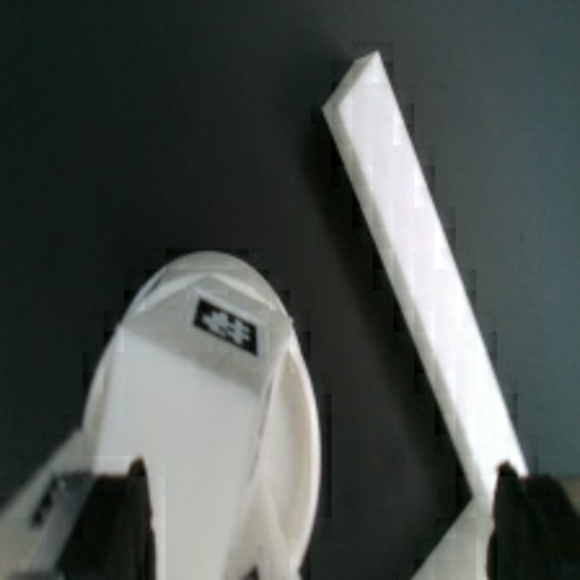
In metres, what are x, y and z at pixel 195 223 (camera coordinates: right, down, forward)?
(-0.046, -0.016, 0.192)

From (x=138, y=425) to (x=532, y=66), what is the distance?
0.209 meters

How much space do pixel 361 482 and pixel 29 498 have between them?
0.153m

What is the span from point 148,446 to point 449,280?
135 millimetres

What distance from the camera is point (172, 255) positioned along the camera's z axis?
192 mm

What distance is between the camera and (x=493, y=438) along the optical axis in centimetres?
19.7

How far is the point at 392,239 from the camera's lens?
0.176m

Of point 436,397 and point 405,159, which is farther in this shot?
point 436,397

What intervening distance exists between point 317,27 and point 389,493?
5.65 inches

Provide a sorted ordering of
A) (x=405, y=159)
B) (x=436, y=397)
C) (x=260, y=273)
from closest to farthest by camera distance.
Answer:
(x=405, y=159)
(x=260, y=273)
(x=436, y=397)

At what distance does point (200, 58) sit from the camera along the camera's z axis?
0.601ft

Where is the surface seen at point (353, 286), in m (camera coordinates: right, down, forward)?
(0.030, 0.000, 0.208)

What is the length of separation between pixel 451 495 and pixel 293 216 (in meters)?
0.129

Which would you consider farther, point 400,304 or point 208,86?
point 400,304

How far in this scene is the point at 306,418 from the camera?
0.642ft

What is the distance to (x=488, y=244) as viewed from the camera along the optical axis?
0.712 ft

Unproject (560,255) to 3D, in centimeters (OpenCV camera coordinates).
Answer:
(14.6, -0.9, 22.5)

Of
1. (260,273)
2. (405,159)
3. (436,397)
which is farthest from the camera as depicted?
(436,397)

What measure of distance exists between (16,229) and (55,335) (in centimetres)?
3.1

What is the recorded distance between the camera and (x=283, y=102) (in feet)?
0.627

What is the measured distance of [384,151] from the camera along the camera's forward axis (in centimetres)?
17.0

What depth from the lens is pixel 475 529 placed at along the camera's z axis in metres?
0.225

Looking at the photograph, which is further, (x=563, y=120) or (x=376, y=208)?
(x=563, y=120)
